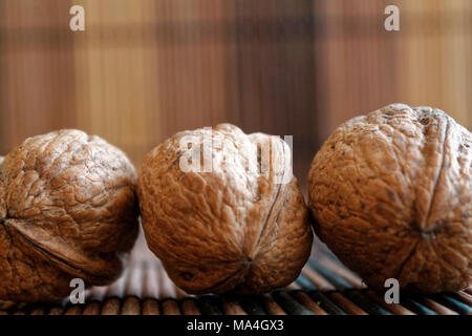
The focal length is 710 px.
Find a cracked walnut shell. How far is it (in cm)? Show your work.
Position in the image: (397, 198)
Opposite edges: (371, 112), (428, 291)
Size in the image = sqrt((428 - 371)^2 + (291 - 112)^2) = 188 px
Real size ≈ 3.5 cm
Distance = focal length * real size / size in the image = 710 * 3.5 / 188 = 13.2 cm
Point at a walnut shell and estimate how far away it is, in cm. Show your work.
Position in the image: (224, 214)
Opposite edges: (143, 162), (300, 267)
Size in the image = sqrt((300 - 143)^2 + (267 - 162)^2) = 189 px
Real size ≈ 3.7 cm
Distance = focal length * real size / size in the image = 710 * 3.7 / 189 = 13.9 cm
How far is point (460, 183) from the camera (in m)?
0.131
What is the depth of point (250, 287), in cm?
14.3
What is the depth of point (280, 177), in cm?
14.2
